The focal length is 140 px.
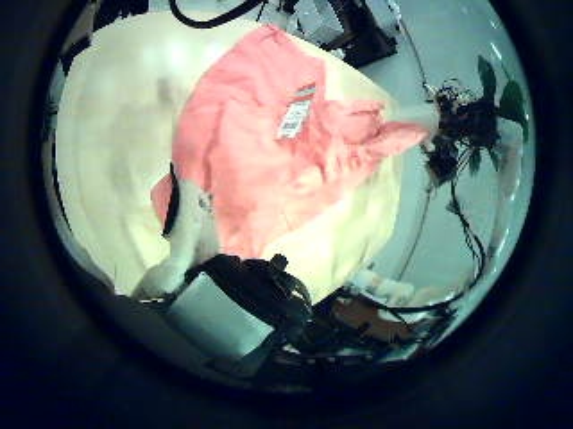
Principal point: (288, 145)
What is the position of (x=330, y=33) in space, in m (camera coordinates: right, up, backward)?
(0.343, 0.921, -0.880)

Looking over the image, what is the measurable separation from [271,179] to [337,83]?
0.261 metres

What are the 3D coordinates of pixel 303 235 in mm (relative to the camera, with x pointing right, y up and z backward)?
(30, -179, -237)

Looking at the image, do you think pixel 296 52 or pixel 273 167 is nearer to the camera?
pixel 273 167

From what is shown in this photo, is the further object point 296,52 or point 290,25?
point 290,25

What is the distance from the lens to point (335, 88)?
0.943 ft

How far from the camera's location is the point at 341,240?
0.302 meters

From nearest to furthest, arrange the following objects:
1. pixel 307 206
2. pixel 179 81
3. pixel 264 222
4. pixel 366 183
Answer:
pixel 179 81 < pixel 264 222 < pixel 307 206 < pixel 366 183

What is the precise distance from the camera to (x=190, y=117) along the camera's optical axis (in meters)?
0.143

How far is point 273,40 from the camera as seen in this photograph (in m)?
0.206

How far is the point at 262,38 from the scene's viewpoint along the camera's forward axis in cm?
19.6

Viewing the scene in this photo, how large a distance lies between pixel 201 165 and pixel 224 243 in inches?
4.62

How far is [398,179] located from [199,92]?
805 millimetres

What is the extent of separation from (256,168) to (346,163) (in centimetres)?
19.6

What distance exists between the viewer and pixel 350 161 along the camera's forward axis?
28.7 centimetres

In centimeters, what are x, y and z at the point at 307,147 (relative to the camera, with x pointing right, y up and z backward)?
(3.2, -0.5, -23.2)

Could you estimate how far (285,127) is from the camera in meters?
0.204

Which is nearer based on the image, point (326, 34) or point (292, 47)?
point (292, 47)

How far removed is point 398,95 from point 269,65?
4.016 feet

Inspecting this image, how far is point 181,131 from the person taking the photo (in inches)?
5.36

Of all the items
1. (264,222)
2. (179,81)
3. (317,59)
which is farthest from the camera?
(317,59)

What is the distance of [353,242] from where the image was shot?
13.28 inches

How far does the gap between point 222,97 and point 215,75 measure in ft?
0.111
